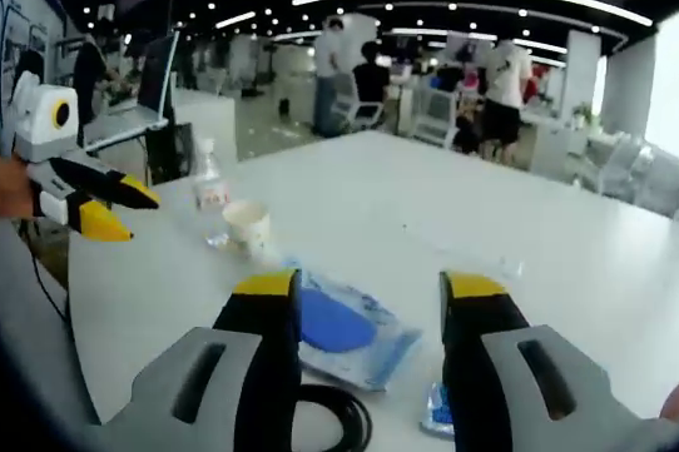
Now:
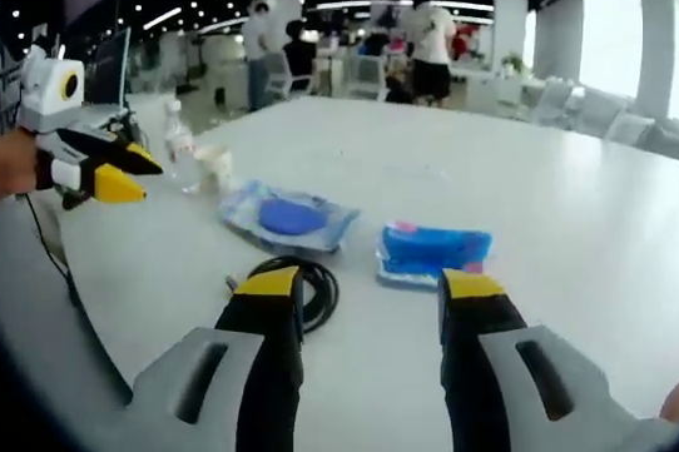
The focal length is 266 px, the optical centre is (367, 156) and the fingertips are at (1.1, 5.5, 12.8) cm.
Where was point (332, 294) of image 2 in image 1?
[363, 432]
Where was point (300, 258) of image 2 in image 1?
[332, 388]
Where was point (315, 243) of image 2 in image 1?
[355, 375]
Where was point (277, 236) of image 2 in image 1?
[311, 351]
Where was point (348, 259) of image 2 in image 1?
[392, 399]
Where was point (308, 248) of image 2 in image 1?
[346, 381]
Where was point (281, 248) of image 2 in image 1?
[312, 374]
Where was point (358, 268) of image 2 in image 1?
[402, 410]
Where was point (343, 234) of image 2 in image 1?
[393, 372]
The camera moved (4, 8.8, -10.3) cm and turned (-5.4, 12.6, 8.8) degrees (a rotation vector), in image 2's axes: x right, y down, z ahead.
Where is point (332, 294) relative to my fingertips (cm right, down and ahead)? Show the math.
Same point in image 1: (363, 432)
Lens distortion: too large to triangulate
Estimated depth ~ 25.3 cm
Right of the camera ~ -3.7 cm
Down from the camera ~ 14.7 cm
Offset = (right, down, depth) - fingertips = (-3.7, 14.7, 25.3) - (1.1, 5.5, 12.8) = (-4.8, 9.2, 12.5) cm
Would closing now pinch that exact spot? no
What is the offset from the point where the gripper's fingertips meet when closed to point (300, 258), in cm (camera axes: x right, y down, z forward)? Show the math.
Same point in image 1: (332, 388)
Lens distortion: too large to triangulate
Estimated depth ~ 29.7 cm
Right of the camera ~ -8.1 cm
Down from the camera ~ 12.4 cm
Offset = (right, down, depth) - fingertips = (-8.1, 12.4, 29.7) - (1.1, 5.5, 12.8) = (-9.2, 6.9, 16.9) cm
Would closing now pinch that exact spot? no
